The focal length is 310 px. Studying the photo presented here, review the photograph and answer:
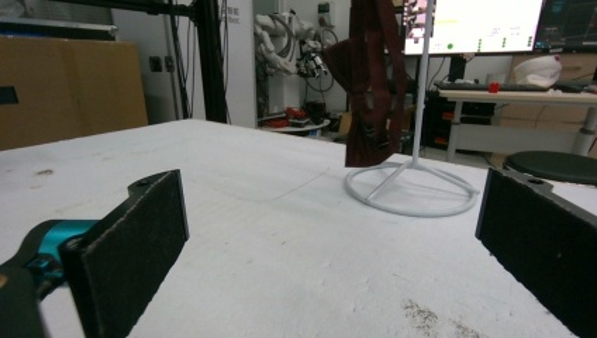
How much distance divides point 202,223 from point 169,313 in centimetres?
10.1

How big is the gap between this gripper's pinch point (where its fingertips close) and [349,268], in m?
0.117

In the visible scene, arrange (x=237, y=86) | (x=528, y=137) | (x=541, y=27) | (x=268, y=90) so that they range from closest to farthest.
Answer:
(x=541, y=27) → (x=528, y=137) → (x=237, y=86) → (x=268, y=90)

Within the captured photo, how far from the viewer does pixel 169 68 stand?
7.038ft

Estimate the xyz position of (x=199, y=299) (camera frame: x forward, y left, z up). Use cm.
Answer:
(18.3, 6.0, -7.9)

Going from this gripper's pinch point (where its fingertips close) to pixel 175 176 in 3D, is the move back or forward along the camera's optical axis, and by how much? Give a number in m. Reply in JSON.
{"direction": "back", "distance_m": 0.025}

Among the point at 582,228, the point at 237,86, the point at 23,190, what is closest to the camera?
the point at 582,228

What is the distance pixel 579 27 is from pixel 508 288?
1.782 m

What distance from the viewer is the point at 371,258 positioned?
0.218m

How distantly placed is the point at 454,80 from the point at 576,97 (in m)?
0.641

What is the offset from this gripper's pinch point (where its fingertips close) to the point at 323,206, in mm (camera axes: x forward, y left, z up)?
(184, -15, -30)

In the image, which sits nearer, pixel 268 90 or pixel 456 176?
pixel 456 176

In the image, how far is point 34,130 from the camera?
157.4 cm

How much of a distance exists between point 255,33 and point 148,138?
2.569m

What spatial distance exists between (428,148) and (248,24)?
1.854 metres

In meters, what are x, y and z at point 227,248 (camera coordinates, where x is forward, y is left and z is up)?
(0.232, 0.054, -0.061)

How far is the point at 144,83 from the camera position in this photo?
232.0 cm

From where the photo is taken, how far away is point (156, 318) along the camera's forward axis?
0.170 metres

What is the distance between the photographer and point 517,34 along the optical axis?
4.713 ft

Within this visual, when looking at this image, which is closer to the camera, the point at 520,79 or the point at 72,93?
the point at 520,79

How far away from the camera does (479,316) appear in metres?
0.168

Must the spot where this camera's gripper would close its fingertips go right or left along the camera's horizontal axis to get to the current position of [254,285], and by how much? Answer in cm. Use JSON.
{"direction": "left", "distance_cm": 3.7}

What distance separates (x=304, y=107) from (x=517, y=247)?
343.8 cm

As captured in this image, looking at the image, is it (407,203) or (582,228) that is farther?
(407,203)

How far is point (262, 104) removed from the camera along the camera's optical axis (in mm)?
3198

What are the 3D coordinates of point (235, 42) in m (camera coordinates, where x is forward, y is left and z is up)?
(2.545, 0.520, 1.047)

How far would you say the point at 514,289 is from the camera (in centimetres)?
18.8
